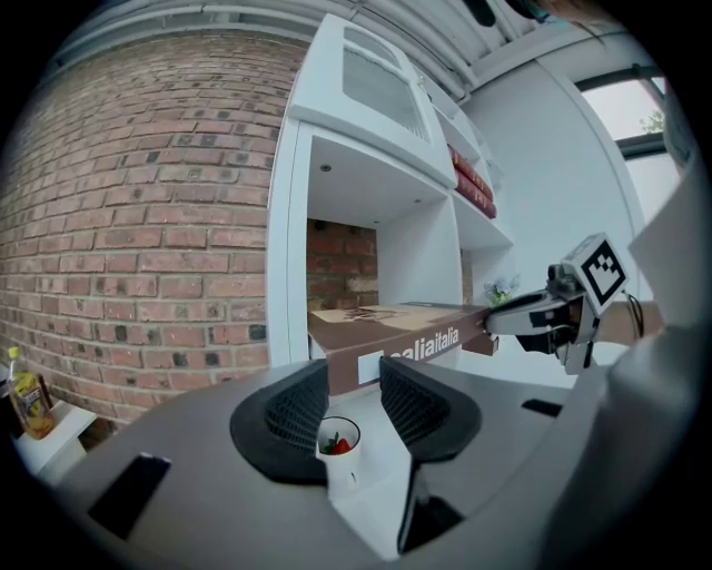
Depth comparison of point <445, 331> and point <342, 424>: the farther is point <342, 424>.
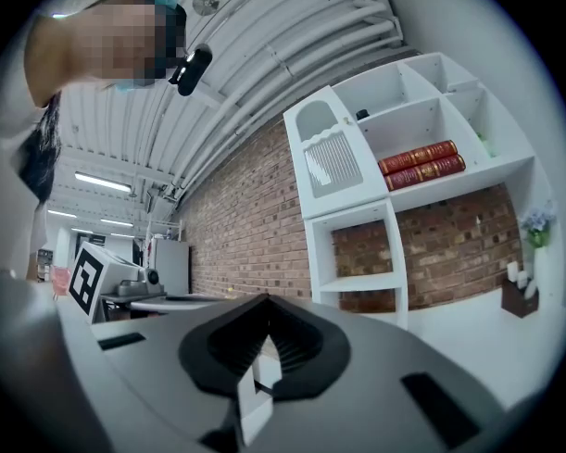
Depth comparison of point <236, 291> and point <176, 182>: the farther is point <176, 182>.
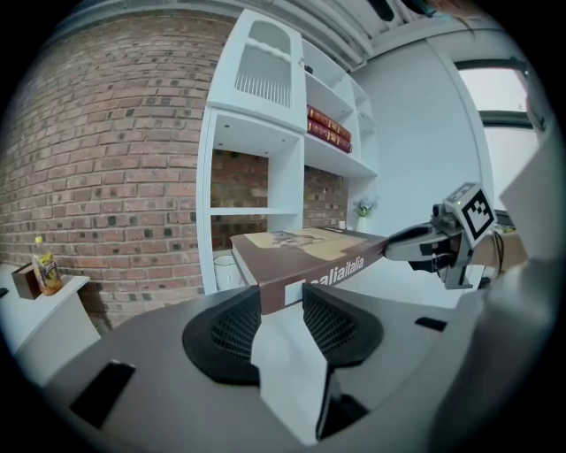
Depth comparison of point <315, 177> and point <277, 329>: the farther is point <315, 177>.
